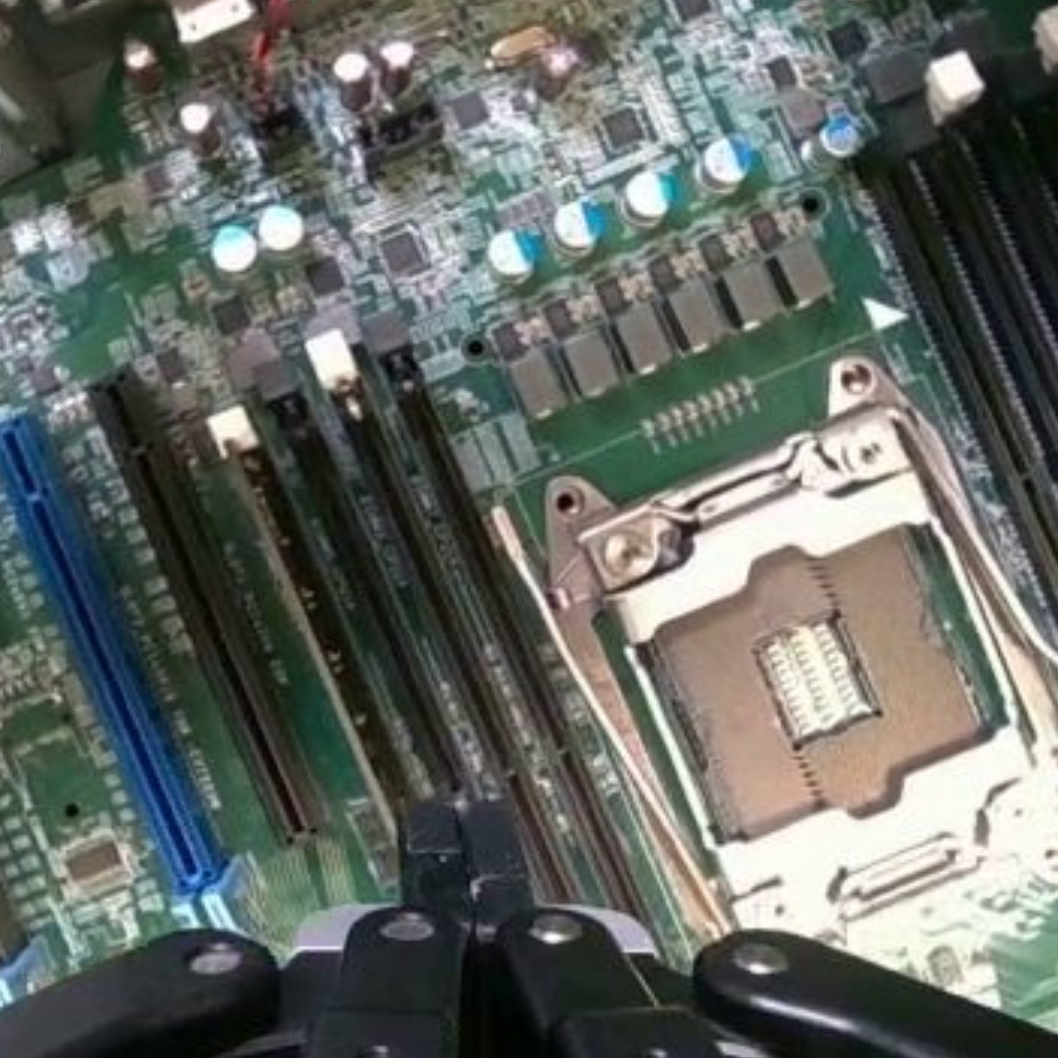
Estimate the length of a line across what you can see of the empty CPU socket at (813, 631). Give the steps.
True size: about 8.6 cm
Opposite edges: (725, 465), (949, 885)
Size in the image = sqrt((949 - 725)^2 + (885 - 465)^2) = 476 px
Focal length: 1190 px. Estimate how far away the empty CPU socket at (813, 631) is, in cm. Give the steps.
Depth = focal length * true size / size in the image = 1190 * 8.6 / 476 = 21.5 cm
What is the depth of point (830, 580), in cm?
21.2
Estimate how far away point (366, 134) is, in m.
0.208
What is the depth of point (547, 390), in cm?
21.0
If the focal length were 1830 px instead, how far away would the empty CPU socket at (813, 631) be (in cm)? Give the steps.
Depth = focal length * true size / size in the image = 1830 * 8.6 / 476 = 33.1 cm
